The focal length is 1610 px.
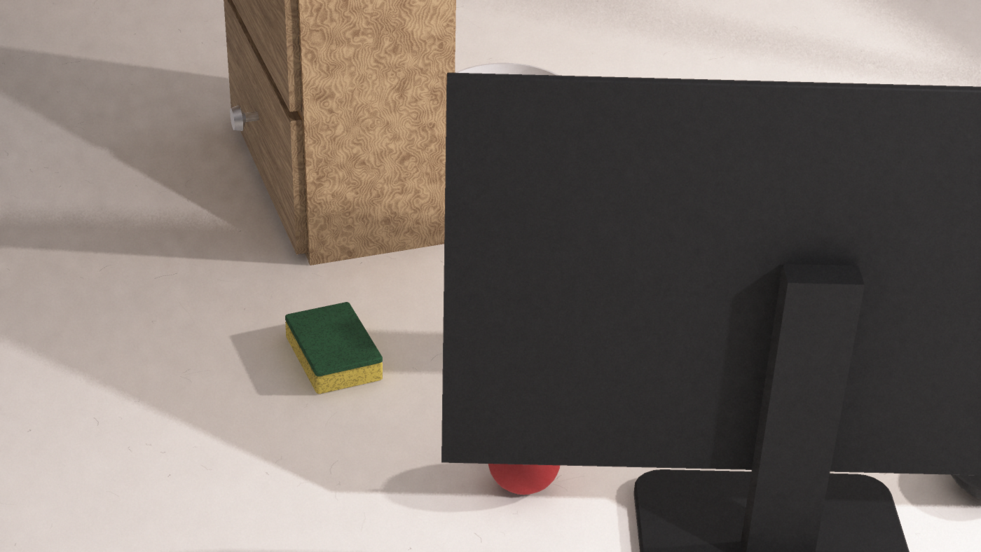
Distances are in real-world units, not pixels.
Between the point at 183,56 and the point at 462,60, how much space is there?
35.8 centimetres

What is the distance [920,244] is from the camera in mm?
1160

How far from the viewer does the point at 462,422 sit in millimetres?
1251

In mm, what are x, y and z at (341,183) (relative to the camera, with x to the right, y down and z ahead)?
(-150, -93, 1621)

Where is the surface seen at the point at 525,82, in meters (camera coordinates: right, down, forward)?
(0.023, -0.131, 1.090)

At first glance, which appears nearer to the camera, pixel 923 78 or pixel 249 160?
pixel 249 160

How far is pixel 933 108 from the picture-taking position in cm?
109.9

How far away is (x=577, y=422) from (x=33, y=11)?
1.235 metres

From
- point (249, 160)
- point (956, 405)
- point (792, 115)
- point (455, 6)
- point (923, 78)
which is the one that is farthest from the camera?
point (923, 78)

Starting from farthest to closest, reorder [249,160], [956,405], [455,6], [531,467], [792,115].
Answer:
[249,160], [455,6], [531,467], [956,405], [792,115]

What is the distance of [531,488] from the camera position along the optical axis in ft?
4.421

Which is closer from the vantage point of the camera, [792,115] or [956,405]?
[792,115]

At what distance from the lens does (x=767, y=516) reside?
1268mm

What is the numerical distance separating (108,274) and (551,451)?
59.0cm

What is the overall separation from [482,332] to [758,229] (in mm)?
218

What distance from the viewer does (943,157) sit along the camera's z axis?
1121 mm

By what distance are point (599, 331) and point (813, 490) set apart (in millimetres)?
217

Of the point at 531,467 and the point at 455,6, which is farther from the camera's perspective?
the point at 455,6

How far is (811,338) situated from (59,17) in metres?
1.331

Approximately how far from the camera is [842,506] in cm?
135.5

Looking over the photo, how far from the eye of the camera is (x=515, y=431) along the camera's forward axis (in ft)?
4.119

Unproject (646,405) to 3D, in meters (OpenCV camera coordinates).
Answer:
(0.120, 0.100, 1.241)

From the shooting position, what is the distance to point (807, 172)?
44.39 inches
